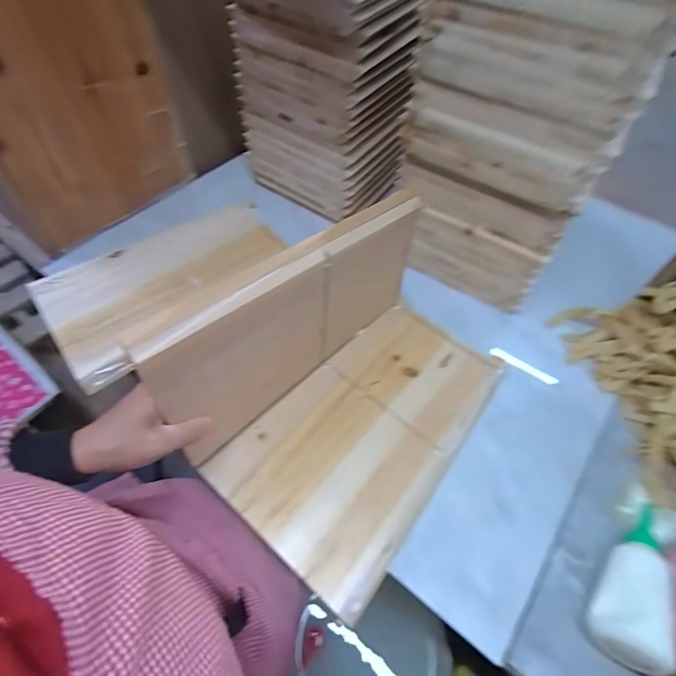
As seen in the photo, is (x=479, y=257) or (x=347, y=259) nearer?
(x=347, y=259)

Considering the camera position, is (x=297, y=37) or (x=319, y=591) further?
(x=297, y=37)

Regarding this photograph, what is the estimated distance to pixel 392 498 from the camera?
454 mm

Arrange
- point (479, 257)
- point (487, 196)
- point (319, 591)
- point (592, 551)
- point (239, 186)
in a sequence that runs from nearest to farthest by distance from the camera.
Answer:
point (319, 591), point (592, 551), point (487, 196), point (479, 257), point (239, 186)

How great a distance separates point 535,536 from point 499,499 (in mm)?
50

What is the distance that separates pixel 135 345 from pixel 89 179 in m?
0.55

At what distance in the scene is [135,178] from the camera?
0.74 meters

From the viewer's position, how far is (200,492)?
0.57 metres

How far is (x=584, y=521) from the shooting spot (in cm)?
46.4

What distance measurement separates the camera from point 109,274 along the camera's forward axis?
630 millimetres

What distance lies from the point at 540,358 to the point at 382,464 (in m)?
0.29

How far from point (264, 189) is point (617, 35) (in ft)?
1.90

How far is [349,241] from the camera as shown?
42.8 centimetres

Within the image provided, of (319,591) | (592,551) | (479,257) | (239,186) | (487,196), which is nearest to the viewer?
(319,591)

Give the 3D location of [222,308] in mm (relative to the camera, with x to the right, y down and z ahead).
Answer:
(-97, -25, 344)

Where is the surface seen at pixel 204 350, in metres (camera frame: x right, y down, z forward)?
(-0.115, 0.011, 0.354)

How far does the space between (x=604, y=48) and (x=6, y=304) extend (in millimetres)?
1699

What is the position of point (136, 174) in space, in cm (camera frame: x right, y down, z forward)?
(-36.1, -29.3, 73.6)

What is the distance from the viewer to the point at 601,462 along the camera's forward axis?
50.5 centimetres

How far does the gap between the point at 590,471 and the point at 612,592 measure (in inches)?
5.58

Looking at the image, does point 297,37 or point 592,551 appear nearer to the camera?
point 592,551

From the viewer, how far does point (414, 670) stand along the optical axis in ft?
2.16

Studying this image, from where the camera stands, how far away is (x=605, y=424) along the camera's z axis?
53.4cm
